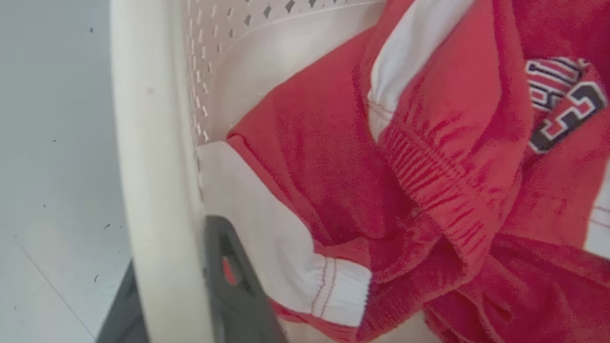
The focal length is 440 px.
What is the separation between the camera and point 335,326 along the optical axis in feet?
0.557

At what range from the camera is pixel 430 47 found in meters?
0.185

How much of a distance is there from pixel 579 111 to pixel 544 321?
8.5 centimetres

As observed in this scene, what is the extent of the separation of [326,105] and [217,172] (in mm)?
63

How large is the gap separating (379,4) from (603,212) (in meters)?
0.130

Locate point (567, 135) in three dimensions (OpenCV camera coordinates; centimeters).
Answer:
(9.9, -1.4, 19.6)

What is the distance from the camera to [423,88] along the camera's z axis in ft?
0.584

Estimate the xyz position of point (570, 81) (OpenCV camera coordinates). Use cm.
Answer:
(10.3, -3.6, 20.1)

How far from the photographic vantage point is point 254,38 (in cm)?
21.8

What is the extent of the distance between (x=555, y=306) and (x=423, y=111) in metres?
0.099

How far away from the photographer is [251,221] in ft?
0.534

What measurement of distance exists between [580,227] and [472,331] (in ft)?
0.202

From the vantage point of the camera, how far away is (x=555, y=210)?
0.193m

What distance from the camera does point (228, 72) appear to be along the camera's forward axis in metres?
0.216

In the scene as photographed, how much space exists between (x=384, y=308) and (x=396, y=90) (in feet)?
0.283

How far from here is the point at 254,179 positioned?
16.8 cm

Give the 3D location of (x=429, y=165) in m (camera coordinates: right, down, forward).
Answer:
(0.043, -0.002, 0.171)

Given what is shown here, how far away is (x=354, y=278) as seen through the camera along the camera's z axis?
0.168m
